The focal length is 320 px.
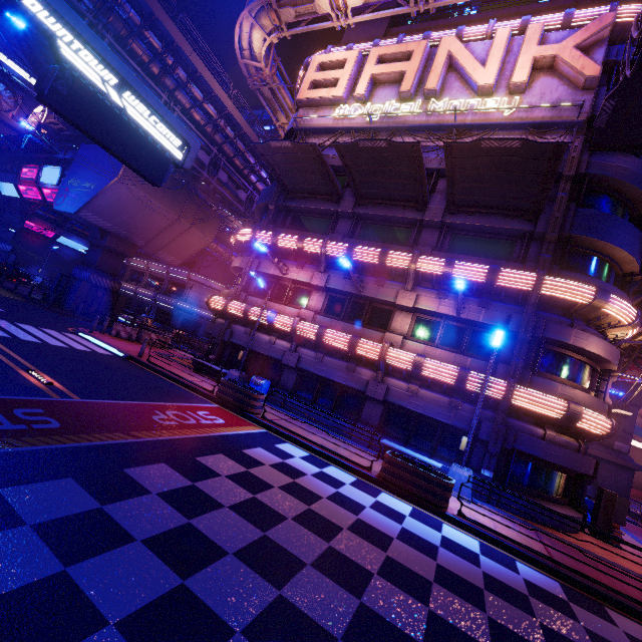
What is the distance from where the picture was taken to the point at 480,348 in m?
14.7

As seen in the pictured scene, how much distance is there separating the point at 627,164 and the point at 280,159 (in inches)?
638

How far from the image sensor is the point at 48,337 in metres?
14.9

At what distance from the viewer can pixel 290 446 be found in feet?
37.1

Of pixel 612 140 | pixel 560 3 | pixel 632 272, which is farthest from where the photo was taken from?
pixel 560 3

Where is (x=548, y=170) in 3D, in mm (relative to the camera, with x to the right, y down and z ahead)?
(8632, -5736, 12195)

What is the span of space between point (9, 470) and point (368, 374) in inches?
509

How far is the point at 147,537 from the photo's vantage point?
177 inches

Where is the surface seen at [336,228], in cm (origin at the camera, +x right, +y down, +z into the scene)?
(93, -555, 1919)

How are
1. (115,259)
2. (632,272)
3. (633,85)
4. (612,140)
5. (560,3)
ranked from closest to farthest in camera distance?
(633,85) → (612,140) → (632,272) → (560,3) → (115,259)

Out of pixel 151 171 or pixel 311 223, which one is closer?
pixel 151 171

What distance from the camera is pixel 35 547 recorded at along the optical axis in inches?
145

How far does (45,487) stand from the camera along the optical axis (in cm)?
476

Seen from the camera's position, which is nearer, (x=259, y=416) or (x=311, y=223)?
(x=259, y=416)

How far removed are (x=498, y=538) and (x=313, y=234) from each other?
16.2 m

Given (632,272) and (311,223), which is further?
(311,223)

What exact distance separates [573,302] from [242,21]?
28.3m

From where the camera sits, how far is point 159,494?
221 inches

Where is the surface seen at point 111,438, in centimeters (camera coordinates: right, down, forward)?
(-459, 259, 705)

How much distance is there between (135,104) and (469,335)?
14.5 metres

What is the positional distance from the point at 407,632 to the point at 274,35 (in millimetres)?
31193

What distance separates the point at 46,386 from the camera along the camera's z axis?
28.6ft

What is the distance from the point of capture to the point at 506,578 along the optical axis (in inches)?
282
